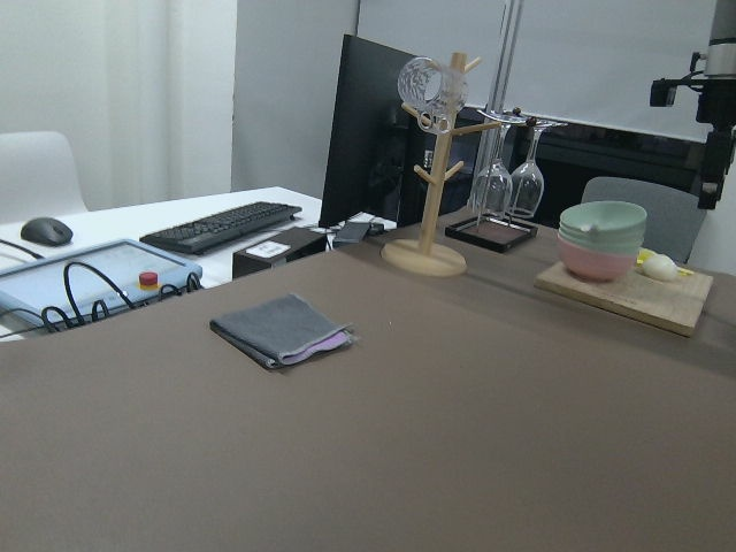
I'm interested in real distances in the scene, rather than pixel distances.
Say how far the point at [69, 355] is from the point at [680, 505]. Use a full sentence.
The real-world distance between the point at [69, 355] and the point at [680, 505] is approximately 569 mm.
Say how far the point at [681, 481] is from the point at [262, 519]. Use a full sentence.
The real-world distance between the point at [681, 481] and the point at [262, 519] is approximately 361 mm.
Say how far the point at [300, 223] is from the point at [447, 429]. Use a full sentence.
The real-world distance between the point at [300, 223] and the point at [447, 429] is approximately 955 mm.
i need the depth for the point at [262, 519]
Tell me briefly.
The scene depth at the point at [262, 519] is 372 mm.
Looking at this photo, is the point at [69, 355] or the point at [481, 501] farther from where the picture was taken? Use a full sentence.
For the point at [69, 355] versus the point at [481, 501], the deeper object is the point at [69, 355].
